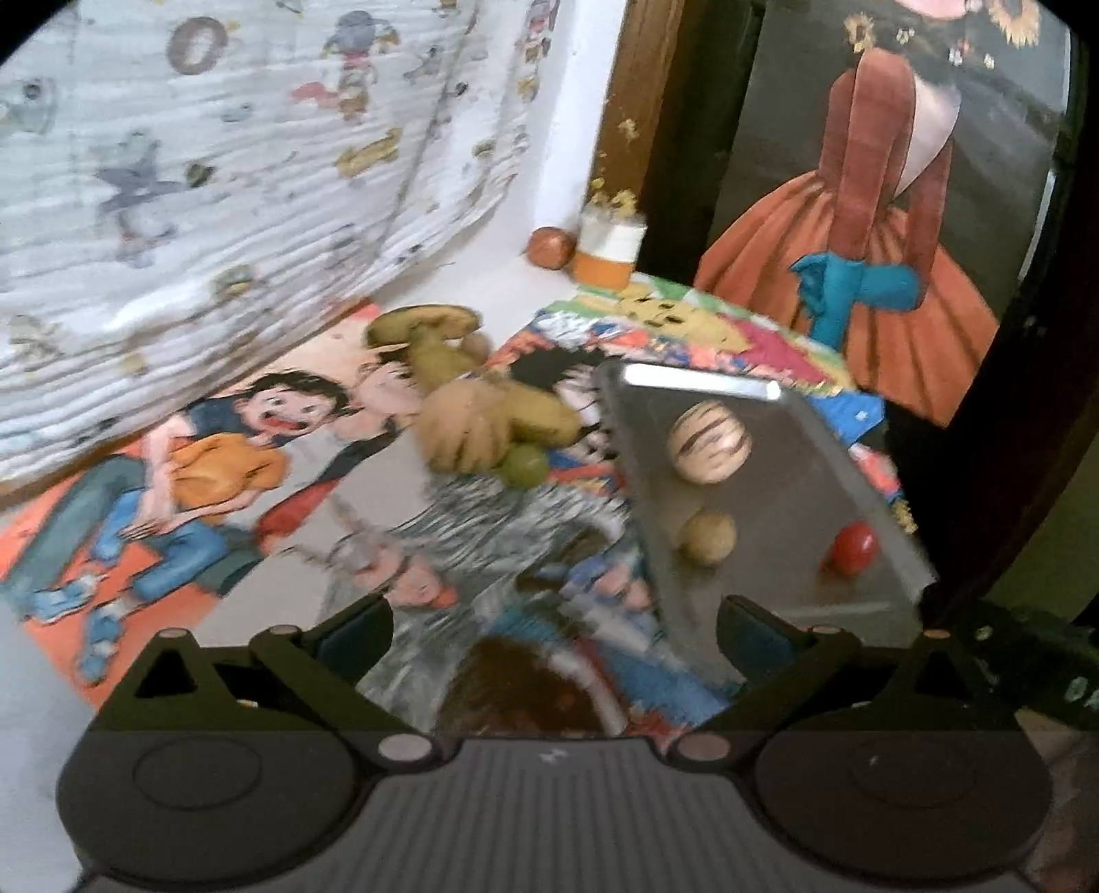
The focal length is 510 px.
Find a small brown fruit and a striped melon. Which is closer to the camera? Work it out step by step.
Small brown fruit: at (707, 538), depth ~ 25.8 cm
Striped melon: at (707, 444), depth ~ 30.1 cm
Comparison: 25.8 < 30.1
Answer: small brown fruit
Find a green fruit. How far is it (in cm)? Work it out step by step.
Location: (526, 466)
Endpoints: (503, 459), (548, 475)
Apparent size = sqrt((548 - 503)**2 + (475 - 459)**2) = 48 px
Physical size ~ 2.7 cm
Depth = focal length * physical size / apparent size = 510 * 2.7 / 48 = 28.7 cm
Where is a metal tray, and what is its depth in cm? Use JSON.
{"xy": [694, 377], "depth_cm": 43.5}
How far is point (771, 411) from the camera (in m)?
0.424
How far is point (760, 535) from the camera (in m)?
0.296
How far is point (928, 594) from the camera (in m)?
0.265
